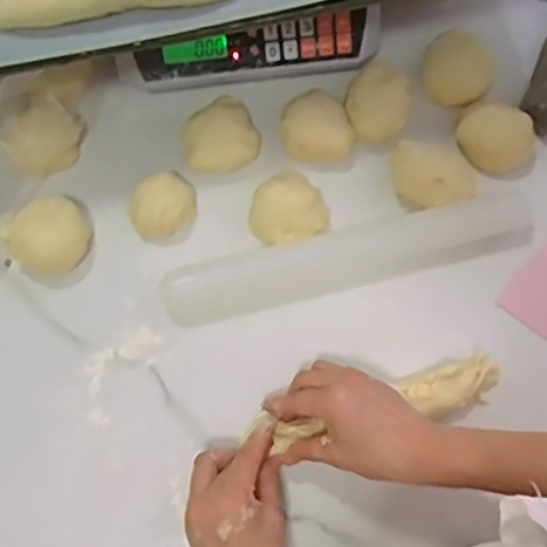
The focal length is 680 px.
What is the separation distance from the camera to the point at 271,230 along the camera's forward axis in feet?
1.86

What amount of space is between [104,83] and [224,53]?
116mm

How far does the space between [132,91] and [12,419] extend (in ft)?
1.00

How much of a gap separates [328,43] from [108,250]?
0.872ft

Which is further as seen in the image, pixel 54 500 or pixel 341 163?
pixel 341 163

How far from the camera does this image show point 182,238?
59.2 cm

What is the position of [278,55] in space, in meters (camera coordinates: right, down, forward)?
(0.004, -0.193, 0.596)

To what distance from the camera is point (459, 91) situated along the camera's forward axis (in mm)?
608

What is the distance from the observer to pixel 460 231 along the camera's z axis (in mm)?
592

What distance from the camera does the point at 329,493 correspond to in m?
0.55

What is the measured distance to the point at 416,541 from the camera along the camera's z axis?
1.770 ft

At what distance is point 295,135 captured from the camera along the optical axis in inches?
23.35

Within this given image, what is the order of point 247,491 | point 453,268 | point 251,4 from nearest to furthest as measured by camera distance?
point 247,491 → point 251,4 → point 453,268

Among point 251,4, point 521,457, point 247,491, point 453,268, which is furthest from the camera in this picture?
point 453,268

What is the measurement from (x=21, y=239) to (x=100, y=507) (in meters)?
0.23

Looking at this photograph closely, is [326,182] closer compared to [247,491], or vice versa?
[247,491]

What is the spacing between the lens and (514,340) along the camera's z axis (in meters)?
0.58

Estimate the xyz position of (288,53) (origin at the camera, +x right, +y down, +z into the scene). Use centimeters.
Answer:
(1.3, -19.5, 59.5)

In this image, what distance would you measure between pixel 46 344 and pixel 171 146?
20.5 cm

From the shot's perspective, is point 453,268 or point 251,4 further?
point 453,268

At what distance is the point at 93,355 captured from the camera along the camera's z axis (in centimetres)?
56.5

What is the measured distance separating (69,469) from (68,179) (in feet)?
0.81

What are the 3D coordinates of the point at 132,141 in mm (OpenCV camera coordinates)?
(-128, -121, 613)
